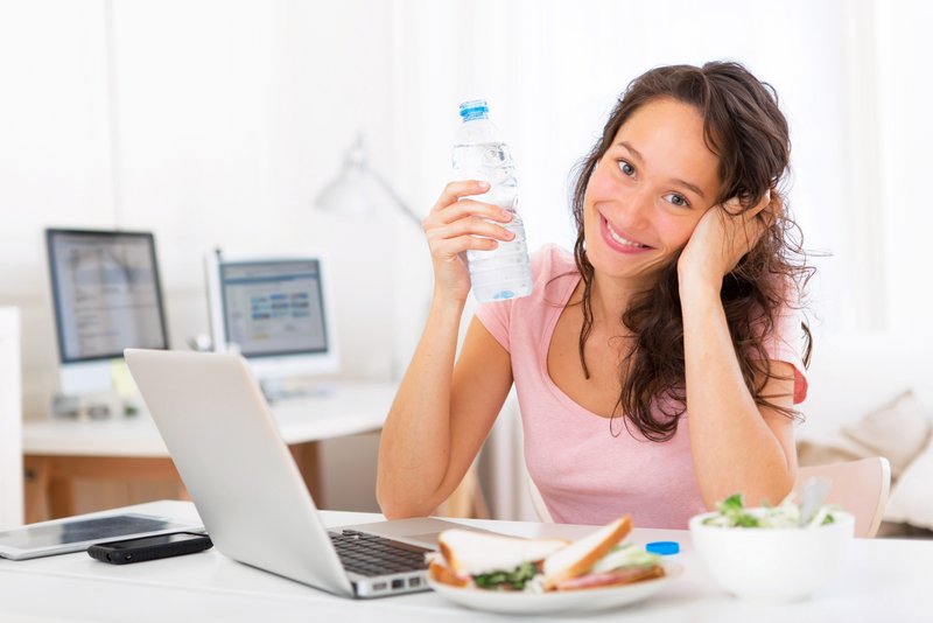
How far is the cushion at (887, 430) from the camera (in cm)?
369.2
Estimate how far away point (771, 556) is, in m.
1.645
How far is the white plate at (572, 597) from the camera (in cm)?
163.8
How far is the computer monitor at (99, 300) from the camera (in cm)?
369.5
